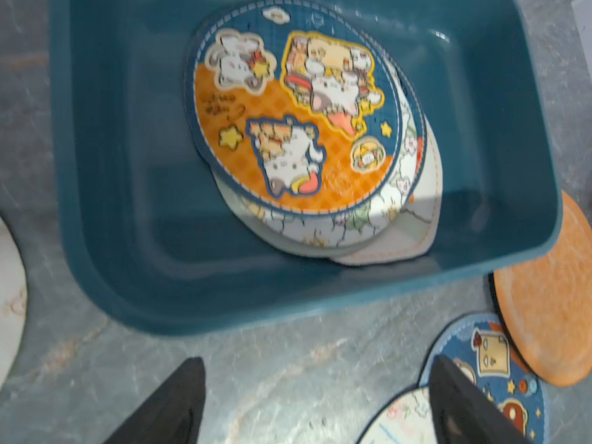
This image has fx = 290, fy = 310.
hand lateral shift for the cartoon-cat coaster at [299, 117] ... left 0.7 centimeters
forward distance from fingertips along the gripper's pointing direction to the blue-orange cat coaster at [475, 343] ... 13.4 centimeters
the blue-orange cat coaster at [475, 343] sideways correction ... right 16.2 centimeters
fingers-to-cartoon-cat coaster at [299, 117] vertical offset, tool frame ... up 4.4 centimeters
